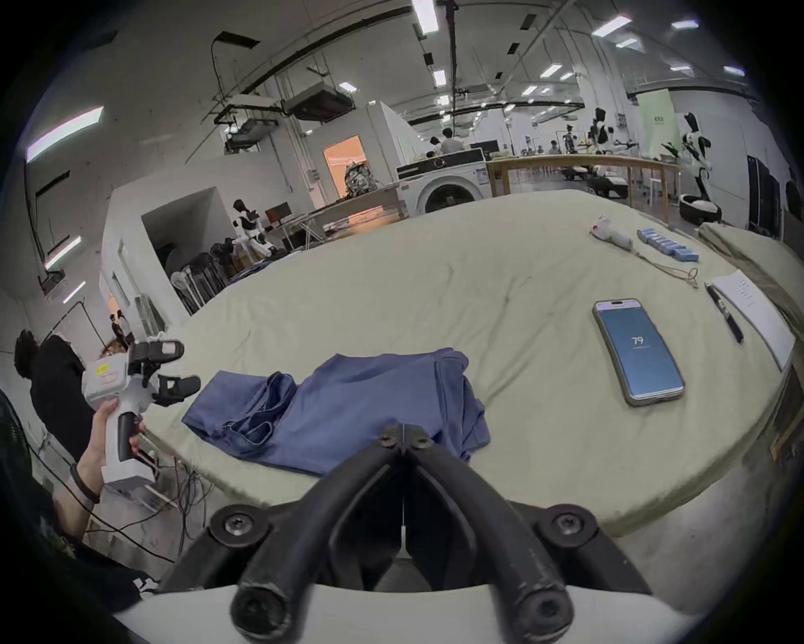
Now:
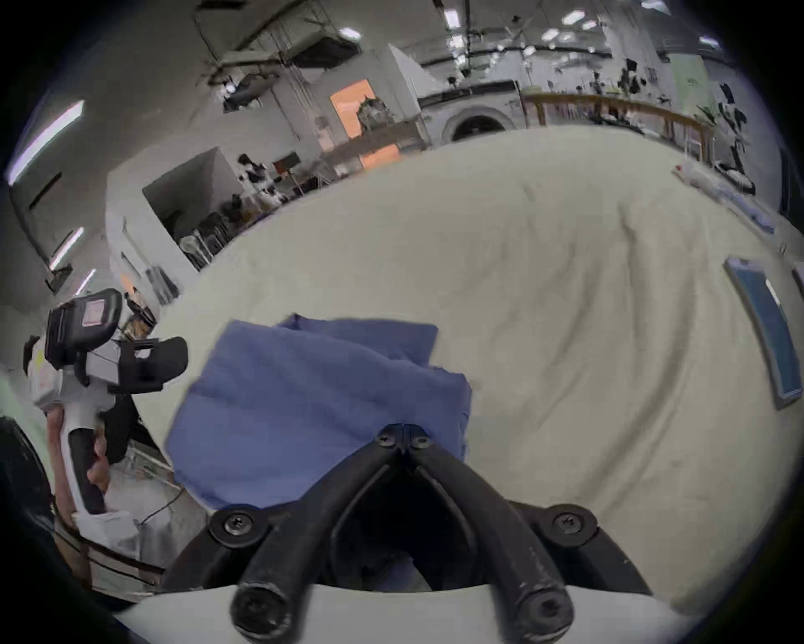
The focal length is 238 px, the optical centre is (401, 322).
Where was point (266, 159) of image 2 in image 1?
[260, 206]
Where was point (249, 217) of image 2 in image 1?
[239, 262]
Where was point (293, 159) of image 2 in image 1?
[284, 210]
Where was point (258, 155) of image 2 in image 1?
[253, 202]
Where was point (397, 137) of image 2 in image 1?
[378, 202]
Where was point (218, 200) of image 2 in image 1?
[210, 241]
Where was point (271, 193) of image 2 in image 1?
[262, 241]
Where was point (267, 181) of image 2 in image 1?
[258, 229]
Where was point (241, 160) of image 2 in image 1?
[236, 205]
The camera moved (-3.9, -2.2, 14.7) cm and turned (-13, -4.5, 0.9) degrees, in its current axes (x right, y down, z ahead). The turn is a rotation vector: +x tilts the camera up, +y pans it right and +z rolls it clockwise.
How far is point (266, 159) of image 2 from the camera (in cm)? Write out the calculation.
In image 1: (260, 206)
Lens distortion: too large to triangulate
Depth by eye ~ 408.3 cm
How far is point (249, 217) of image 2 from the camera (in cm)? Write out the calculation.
In image 1: (239, 262)
Lens distortion: too large to triangulate
Depth by eye ~ 394.6 cm
